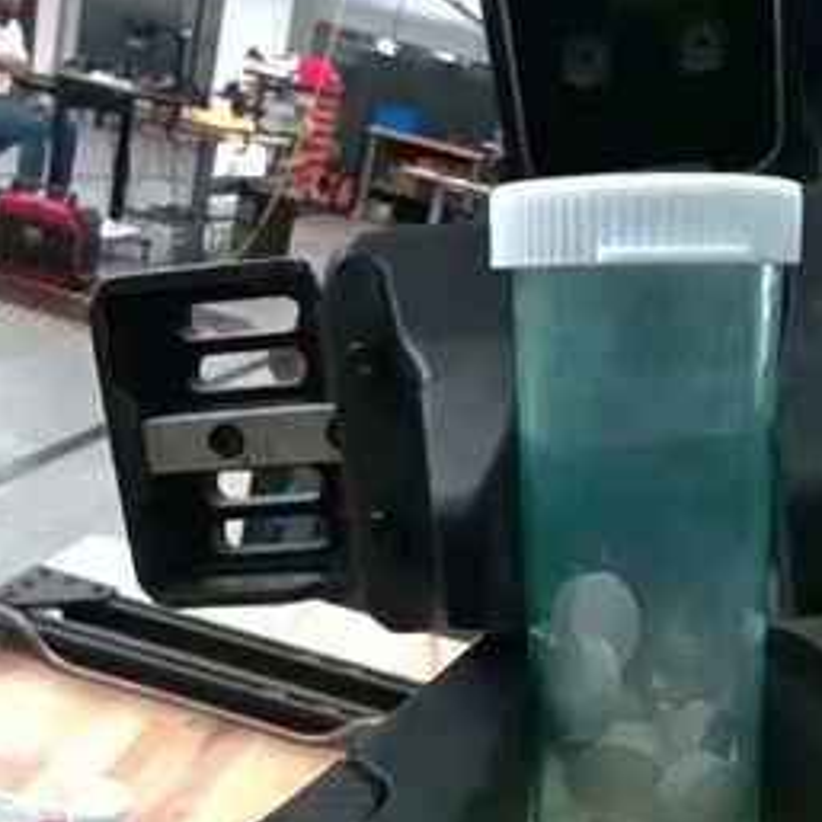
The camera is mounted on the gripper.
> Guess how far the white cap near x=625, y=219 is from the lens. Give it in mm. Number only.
84
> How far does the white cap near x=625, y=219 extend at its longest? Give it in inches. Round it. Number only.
1
